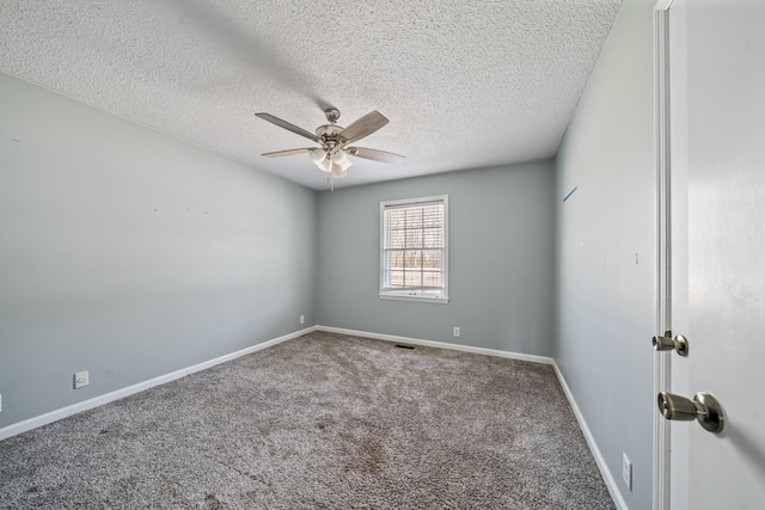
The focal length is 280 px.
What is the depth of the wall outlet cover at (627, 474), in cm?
126.5
